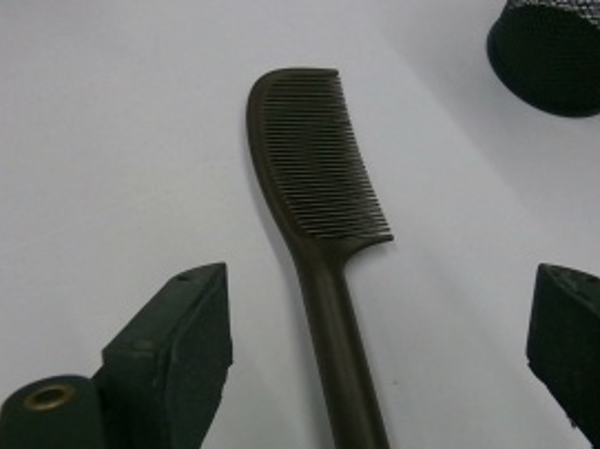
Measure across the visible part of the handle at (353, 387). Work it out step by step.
Actual size ≈ 1.6 cm
Endpoints: (327, 394), (370, 383)
Size in the image = √((370 − 327)² + (394 − 383)²) = 44 px
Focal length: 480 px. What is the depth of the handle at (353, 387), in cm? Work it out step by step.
Distance = focal length × actual size / size in the image = 480 × 1.6 / 44 = 17.5 cm
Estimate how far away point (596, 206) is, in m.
0.24
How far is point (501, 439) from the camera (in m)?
0.19
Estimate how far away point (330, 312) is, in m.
0.19
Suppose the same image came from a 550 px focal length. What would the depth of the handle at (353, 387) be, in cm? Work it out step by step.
Distance = focal length × actual size / size in the image = 550 × 1.6 / 44 = 20.0 cm
